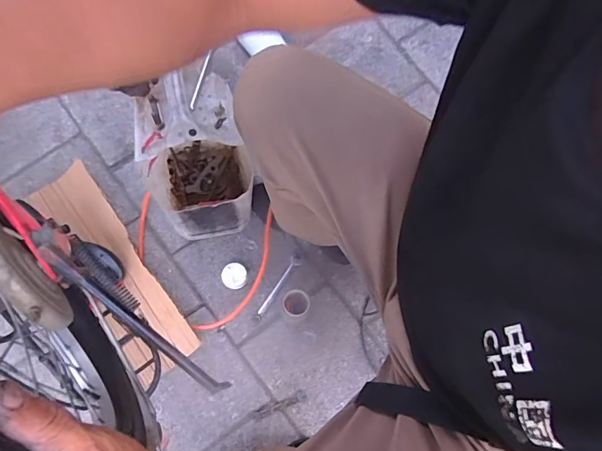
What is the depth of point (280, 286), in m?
0.974
